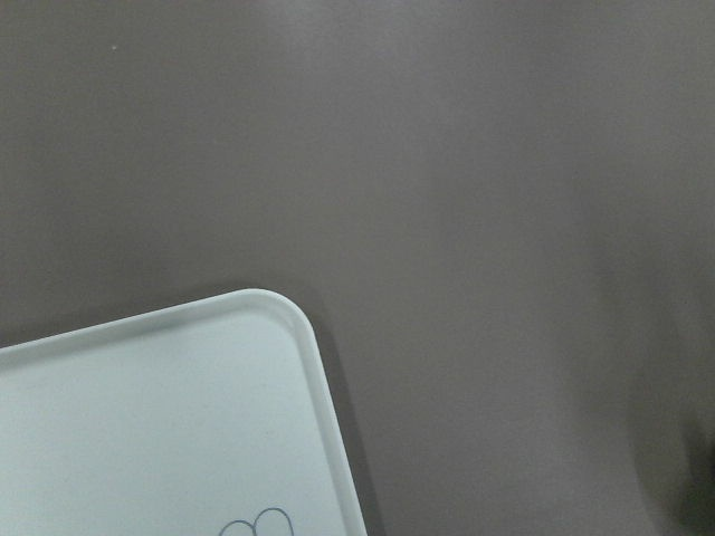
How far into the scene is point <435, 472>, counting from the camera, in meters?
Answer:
0.312 m.
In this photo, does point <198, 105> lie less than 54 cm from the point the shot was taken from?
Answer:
Yep.
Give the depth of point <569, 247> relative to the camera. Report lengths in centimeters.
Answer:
34.6 cm.
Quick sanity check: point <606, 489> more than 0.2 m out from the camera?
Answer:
Yep.
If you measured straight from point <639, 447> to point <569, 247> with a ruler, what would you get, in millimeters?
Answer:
140 mm.
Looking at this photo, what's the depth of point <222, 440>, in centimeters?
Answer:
28.8 cm.
